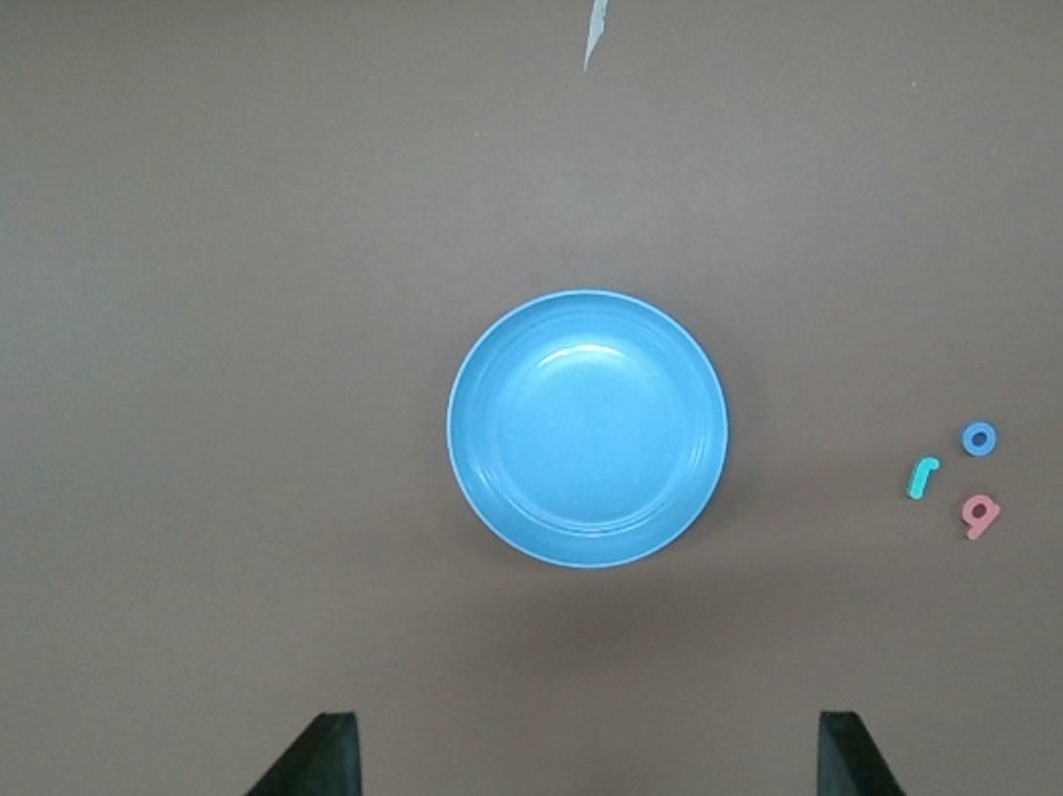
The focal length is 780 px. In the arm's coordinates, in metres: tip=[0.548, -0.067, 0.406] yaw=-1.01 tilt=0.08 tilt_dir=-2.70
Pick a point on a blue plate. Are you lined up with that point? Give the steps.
Blue plate: pixel (586, 416)
Spot straight below the gripper: (631, 429)
Error right in the image ≈ -0.033 m
Error up in the image ≈ 0.010 m
Image right, in the arm's axes = (cos(yaw), sin(yaw)) = (cos(-1.01), sin(-1.01)) = (0.532, -0.847)
Image up, in the arm's axes = (-sin(yaw), cos(yaw)) = (0.847, 0.532)
Move = error right × image right + error up × image up = -0.033 × (0.532, -0.847) + 0.010 × (0.847, 0.532) = (-0.009, 0.033) m
Goal = tip + move = (0.548, -0.067) + (-0.009, 0.033) = (0.539, -0.034) m
Length of the move = √((-0.009)² + 0.033²) = 0.034 m
Lined up (within 0.02 m)? 0.034 ≥ 0.02, so no
